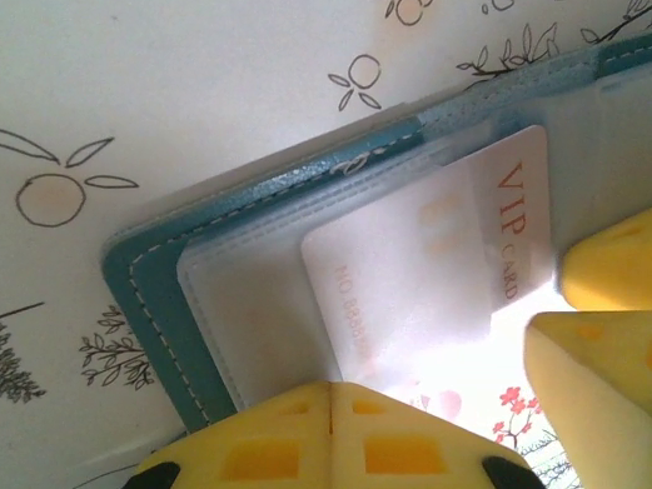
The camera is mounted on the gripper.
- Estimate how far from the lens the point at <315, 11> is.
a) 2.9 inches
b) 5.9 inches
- a)
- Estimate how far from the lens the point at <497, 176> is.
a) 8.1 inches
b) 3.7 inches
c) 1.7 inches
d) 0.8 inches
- b)
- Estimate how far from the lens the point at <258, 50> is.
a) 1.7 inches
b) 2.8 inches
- b)
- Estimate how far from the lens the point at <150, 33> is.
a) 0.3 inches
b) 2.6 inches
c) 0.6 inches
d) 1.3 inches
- b)
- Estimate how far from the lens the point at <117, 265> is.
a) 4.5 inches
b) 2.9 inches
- b)
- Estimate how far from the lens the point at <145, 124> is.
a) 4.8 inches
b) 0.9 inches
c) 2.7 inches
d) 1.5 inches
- c)
